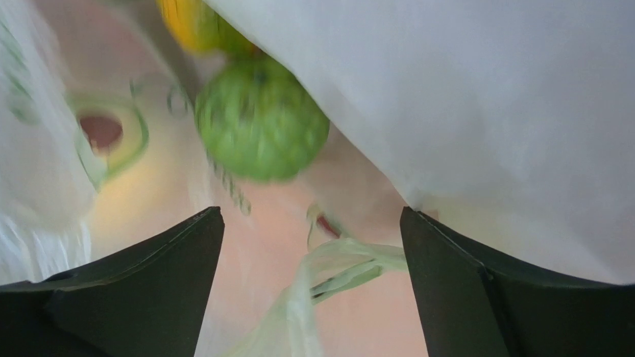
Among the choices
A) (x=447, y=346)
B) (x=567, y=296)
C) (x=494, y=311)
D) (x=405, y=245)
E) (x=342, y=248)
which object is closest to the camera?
(x=567, y=296)

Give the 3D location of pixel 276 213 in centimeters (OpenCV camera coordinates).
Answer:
(-2.8, 2.4, 22.4)

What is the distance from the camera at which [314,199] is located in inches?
8.60

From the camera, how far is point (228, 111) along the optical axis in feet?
0.515

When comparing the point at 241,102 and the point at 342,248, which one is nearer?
the point at 241,102

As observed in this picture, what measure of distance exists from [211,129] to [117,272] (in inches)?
3.70

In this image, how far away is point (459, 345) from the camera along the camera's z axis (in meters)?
0.091

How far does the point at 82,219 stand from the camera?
218 millimetres

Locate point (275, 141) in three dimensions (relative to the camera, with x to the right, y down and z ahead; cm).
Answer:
(-2.0, -1.8, 15.7)

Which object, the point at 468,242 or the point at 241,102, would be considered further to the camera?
the point at 241,102

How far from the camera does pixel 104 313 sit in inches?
2.60

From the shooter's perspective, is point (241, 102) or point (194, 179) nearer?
point (241, 102)

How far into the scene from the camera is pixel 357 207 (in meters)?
0.216

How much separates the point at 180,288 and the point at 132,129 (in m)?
0.139

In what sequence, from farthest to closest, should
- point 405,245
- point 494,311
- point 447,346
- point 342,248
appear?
point 342,248 → point 405,245 → point 447,346 → point 494,311

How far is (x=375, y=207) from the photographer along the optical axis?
0.708ft

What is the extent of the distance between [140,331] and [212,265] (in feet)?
0.179

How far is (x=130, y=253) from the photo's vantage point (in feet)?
0.301

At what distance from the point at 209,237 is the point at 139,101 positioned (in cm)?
11.8

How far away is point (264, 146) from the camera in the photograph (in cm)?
15.8

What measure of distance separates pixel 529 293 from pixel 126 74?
218 mm

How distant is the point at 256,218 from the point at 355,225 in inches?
2.64

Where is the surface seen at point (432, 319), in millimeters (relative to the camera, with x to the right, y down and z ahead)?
(39, 48, 111)
